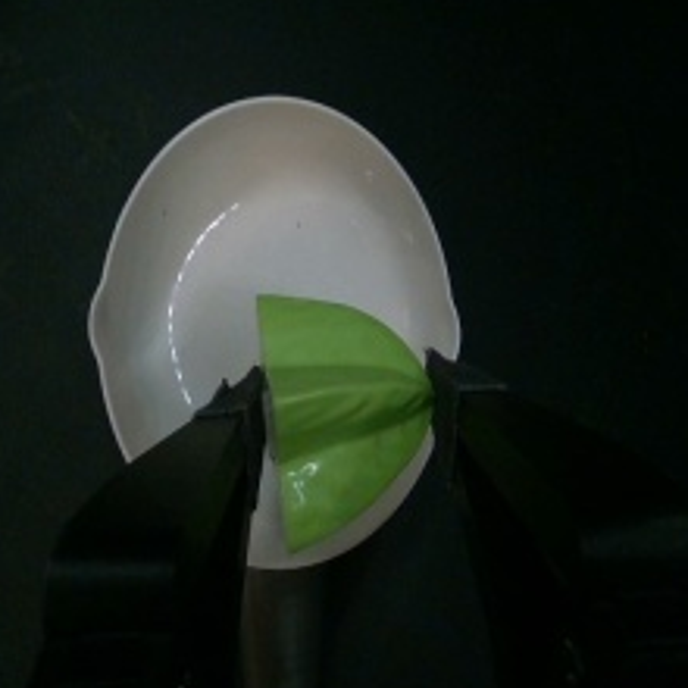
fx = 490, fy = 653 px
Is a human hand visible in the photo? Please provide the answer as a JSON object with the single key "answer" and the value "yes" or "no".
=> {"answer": "no"}
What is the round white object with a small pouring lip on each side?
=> A pan
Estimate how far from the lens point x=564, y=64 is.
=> ~0.217 m.
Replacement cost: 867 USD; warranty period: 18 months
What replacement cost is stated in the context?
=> 867 USD
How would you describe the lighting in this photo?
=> The lighting is dim, leaving much of the scene in deep shadow.
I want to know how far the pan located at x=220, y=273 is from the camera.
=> ~0.179 m.
